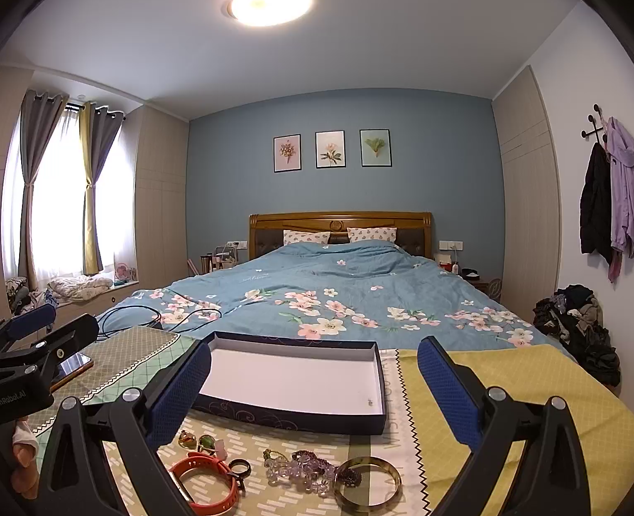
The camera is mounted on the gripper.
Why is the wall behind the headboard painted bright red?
It isn't red; it's greyish blue.
Work out how far the box at (294, 380) is from the camera's viewpoint. (in meters)
0.34 m
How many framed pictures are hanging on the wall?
Three
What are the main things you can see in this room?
A bed, an open box, jewelry, curtains, framed pictures, hanging clothes
